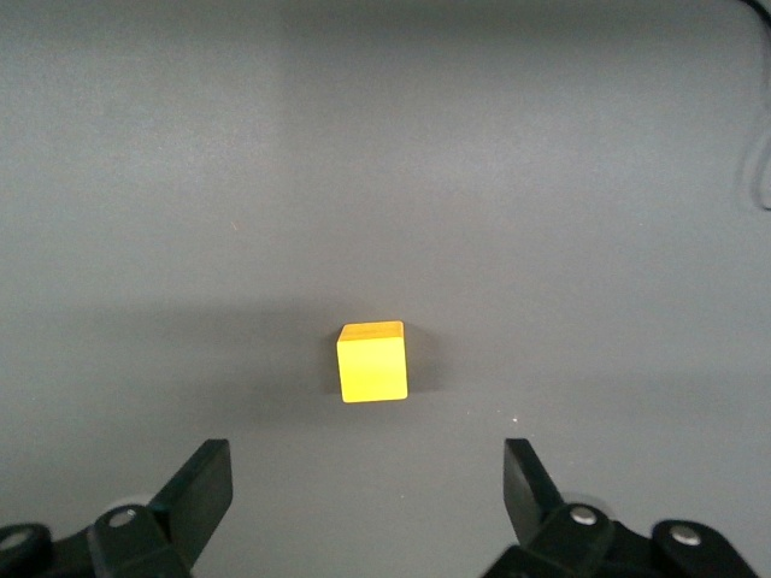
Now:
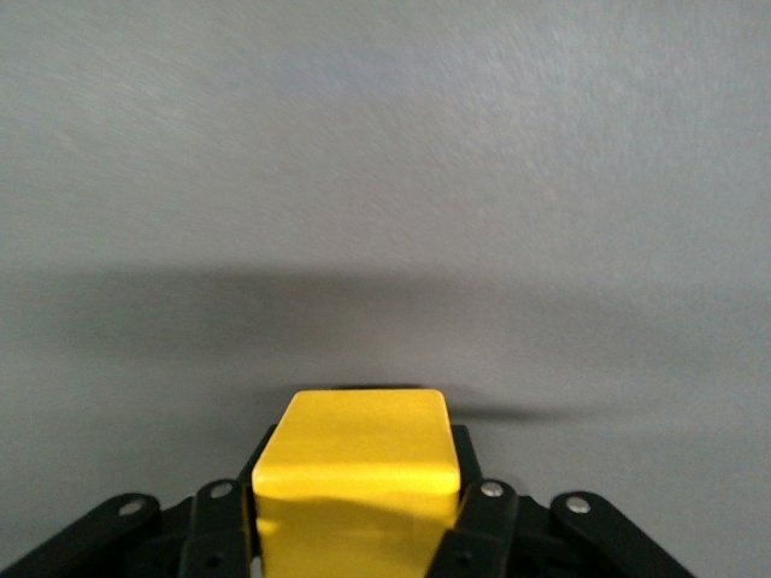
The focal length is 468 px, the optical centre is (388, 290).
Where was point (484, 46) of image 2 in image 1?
[397, 183]
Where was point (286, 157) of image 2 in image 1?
[320, 229]
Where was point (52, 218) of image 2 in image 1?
[227, 258]
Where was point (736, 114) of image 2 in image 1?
[501, 203]
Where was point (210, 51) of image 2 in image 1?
[289, 190]
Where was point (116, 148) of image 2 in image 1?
[253, 229]
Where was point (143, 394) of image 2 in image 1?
[263, 330]
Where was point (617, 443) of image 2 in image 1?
[469, 344]
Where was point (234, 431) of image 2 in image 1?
[302, 345]
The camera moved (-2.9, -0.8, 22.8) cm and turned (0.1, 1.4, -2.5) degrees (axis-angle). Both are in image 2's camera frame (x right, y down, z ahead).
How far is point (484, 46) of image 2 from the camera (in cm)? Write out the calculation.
Same point in image 1: (397, 183)
Lens distortion: small
With the camera's turn undone = (397, 183) rotated by (-0.1, -1.4, 2.5) degrees = (390, 184)
Parallax in y = 184 − 46 = 138 px
Pixels from centre = 184 − 290 = -106 px
Depth = (focal length × move down − pixels from centre × move ahead) ÷ parallax = (468 × (-0.8) − (-106) × 22.8) ÷ 138 = (-374.4 − (-2416.8)) ÷ 138 = 2042.4 ÷ 138 = 14.8 cm
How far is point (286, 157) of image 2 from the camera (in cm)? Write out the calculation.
Same point in image 1: (320, 229)
Lens distortion: small
With the camera's turn undone = (320, 229) rotated by (-0.1, -1.4, 2.5) degrees = (311, 226)
Parallax in y = 226 − 157 = 69 px
Pixels from centre = 226 − 290 = -64 px
Depth = (focal length × move down − pixels from centre × move ahead) ÷ parallax = (468 × (-0.8) − (-64) × 22.8) ÷ 69 = (-374.4 − (-1459.2)) ÷ 69 = 1084.8 ÷ 69 = 15.7 cm
